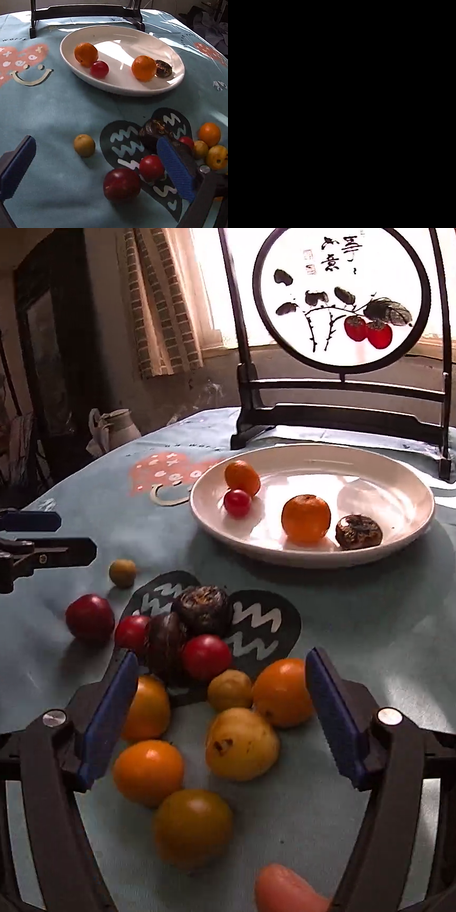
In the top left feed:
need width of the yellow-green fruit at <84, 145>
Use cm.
2.4 cm.
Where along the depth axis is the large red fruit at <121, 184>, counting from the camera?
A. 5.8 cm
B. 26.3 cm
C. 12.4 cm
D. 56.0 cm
C
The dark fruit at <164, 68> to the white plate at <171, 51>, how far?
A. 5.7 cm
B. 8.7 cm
B
